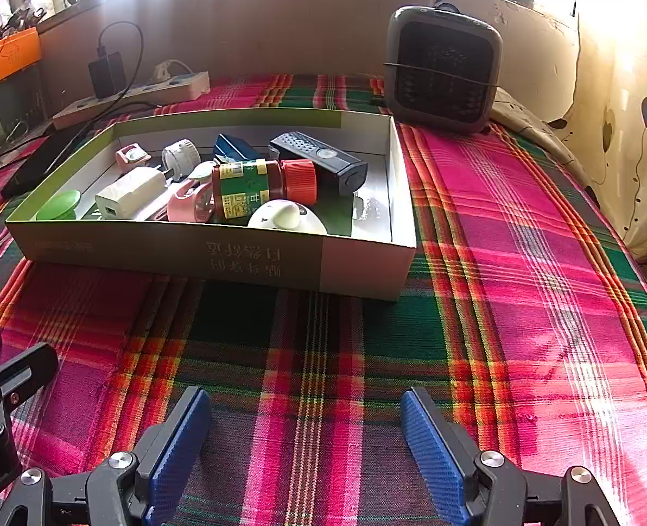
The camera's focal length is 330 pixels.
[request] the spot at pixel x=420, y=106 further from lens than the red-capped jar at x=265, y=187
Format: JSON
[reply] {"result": true}
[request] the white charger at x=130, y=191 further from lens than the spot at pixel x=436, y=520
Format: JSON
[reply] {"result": true}
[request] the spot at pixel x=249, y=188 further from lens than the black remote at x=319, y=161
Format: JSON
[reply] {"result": false}
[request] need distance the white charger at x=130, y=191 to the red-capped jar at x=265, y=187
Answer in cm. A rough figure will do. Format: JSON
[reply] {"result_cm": 9}
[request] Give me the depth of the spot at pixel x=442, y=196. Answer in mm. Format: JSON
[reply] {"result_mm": 223}
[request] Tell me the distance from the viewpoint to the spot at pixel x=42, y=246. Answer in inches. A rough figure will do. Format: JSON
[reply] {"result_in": 6}
